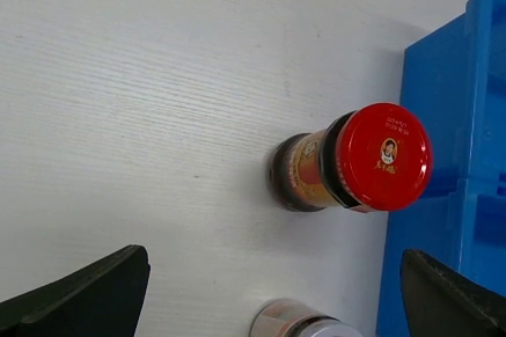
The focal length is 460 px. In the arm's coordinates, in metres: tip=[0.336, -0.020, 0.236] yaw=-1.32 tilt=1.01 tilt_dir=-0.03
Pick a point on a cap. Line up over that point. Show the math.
Cap: at (382, 155)
Going straight down, the gripper lands at: (166, 245)
Error right in the picture: about 0.105 m
Error up in the picture: about 0.056 m
Picture right, in the arm's axes = (cos(yaw), sin(yaw)) = (cos(-1.32), sin(-1.32)) = (0.248, -0.969)
Picture up, in the arm's axes = (-sin(yaw), cos(yaw)) = (0.969, 0.248)
Move = error right * picture right + error up * picture up = 0.105 * (0.248, -0.969) + 0.056 * (0.969, 0.248) = (0.080, -0.088) m
Goal = tip + move = (0.336, -0.020) + (0.080, -0.088) = (0.416, -0.108) m
Distance to move = sqrt(0.080^2 + (-0.088)^2) = 0.119 m
Lined up already (within 0.02 m)? 0.119 >= 0.02, so no
